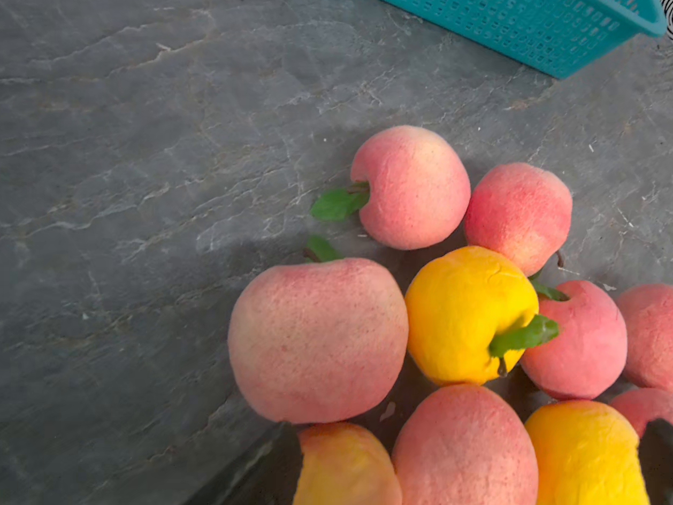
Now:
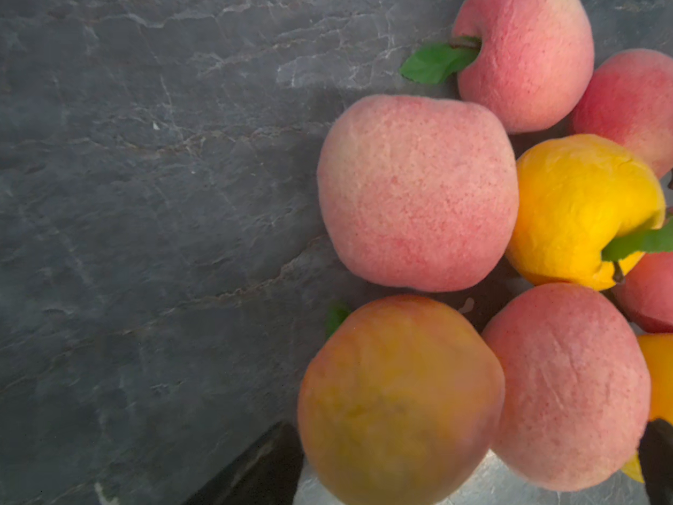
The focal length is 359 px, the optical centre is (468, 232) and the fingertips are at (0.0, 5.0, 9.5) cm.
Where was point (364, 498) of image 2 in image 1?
out of view
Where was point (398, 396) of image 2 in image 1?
out of view
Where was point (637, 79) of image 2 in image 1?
[505, 195]
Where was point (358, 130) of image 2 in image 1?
[253, 310]
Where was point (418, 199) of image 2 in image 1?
[305, 360]
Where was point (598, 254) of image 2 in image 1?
[486, 351]
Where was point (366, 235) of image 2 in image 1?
[268, 394]
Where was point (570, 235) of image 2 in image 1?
[451, 347]
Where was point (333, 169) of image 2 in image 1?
[236, 344]
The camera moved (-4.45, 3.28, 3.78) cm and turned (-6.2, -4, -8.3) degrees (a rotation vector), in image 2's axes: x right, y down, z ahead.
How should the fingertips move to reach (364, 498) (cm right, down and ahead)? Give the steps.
Same point in image 1: out of view, so can't triangulate
Depth ≈ 10.7 cm
Right of the camera ≈ -3.1 cm
Down from the camera ≈ 7.5 cm
Offset = (right, down, depth) − fingertips = (-3.1, 7.5, 10.7) − (0.0, 5.0, 9.5) = (-3.1, 2.5, 1.2) cm
If I closed now, would that point be between the fingertips? no
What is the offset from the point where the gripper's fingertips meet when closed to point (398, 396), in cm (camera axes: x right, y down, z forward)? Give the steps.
Same point in image 1: out of view, so can't triangulate
Depth ≈ 10.7 cm
Right of the camera ≈ -2.1 cm
Down from the camera ≈ 4.6 cm
Offset = (right, down, depth) − fingertips = (-2.1, 4.6, 10.7) − (0.0, 5.0, 9.5) = (-2.1, -0.4, 1.2) cm
If I closed now, would that point be between the fingertips? maybe
